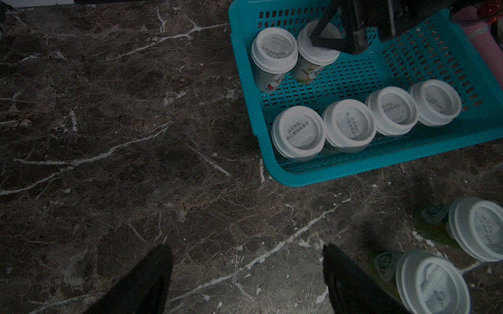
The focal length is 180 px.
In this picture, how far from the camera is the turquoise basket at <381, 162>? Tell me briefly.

Somewhere near 198 millimeters.

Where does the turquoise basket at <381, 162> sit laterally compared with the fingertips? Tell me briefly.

I'd say 152 millimeters right.

